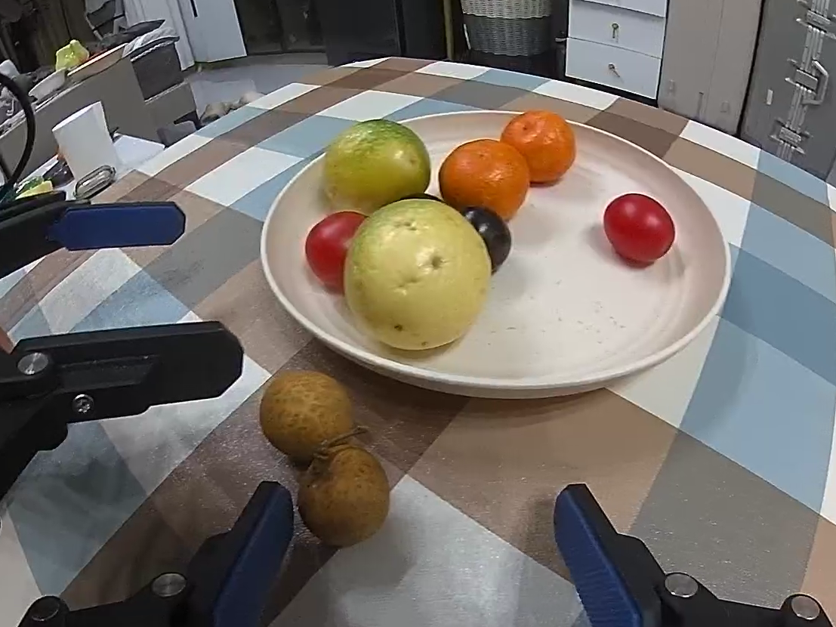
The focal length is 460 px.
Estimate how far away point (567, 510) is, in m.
0.106
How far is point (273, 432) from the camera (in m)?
0.135
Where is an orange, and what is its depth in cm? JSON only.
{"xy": [544, 139], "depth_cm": 21.3}
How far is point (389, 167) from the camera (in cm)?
18.8
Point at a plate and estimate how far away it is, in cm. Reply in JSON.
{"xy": [570, 320], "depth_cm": 17.4}
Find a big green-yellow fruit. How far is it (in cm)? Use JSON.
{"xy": [419, 269], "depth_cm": 13.6}
